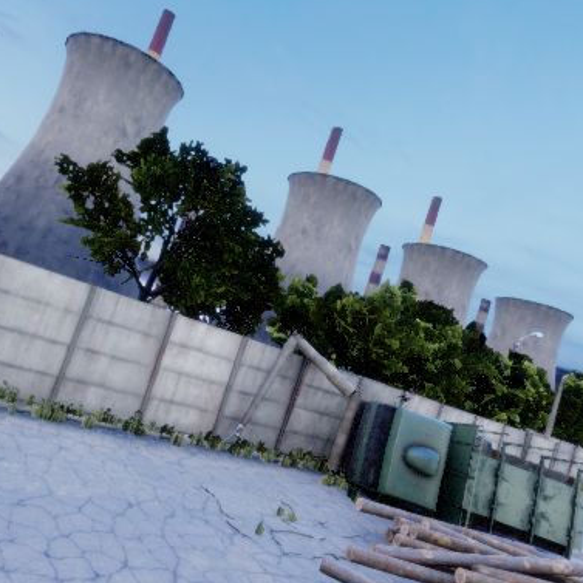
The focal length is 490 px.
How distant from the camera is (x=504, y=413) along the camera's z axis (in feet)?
103

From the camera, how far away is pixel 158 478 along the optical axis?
39.1ft

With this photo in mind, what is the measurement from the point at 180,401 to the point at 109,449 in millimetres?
4071

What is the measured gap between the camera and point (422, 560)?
1266cm

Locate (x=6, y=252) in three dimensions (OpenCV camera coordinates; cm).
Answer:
(-4541, -608, 7251)

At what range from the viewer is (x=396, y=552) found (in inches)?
492

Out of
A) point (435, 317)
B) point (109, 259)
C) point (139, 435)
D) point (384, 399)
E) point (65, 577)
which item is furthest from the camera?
point (435, 317)

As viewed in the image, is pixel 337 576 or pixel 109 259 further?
pixel 109 259

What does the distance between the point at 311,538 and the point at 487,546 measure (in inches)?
206

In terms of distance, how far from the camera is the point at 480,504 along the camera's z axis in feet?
63.7

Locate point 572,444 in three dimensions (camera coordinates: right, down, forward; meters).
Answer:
(25.62, 14.10, 52.07)

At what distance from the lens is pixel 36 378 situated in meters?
13.4

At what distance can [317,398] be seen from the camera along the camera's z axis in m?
19.9

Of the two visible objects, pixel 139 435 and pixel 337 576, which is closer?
pixel 337 576

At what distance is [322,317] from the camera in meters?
25.2

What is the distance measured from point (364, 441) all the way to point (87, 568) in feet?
40.3

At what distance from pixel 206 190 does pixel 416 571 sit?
1203 centimetres

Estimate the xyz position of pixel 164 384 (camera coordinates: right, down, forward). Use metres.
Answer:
(-4.23, 3.03, 15.97)

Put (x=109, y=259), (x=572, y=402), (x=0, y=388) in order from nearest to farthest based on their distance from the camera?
(x=0, y=388) < (x=109, y=259) < (x=572, y=402)

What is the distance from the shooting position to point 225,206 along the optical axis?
17010 mm

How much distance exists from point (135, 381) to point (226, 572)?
303 inches

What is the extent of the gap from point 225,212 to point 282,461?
879 cm

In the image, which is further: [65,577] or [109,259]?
[109,259]
